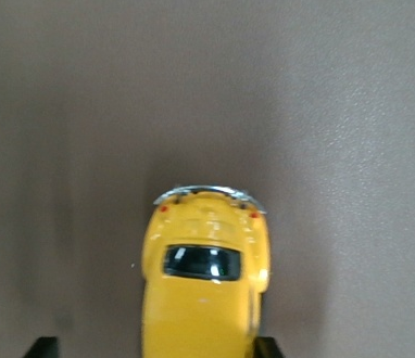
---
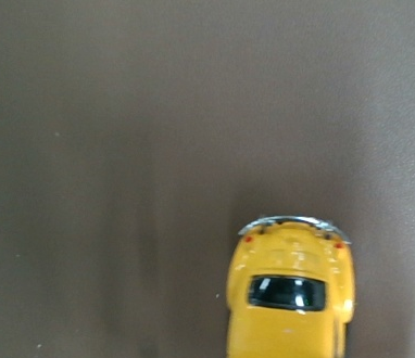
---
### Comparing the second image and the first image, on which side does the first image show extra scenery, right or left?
Right

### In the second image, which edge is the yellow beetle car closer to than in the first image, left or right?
Right

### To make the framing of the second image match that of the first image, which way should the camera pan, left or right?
Right

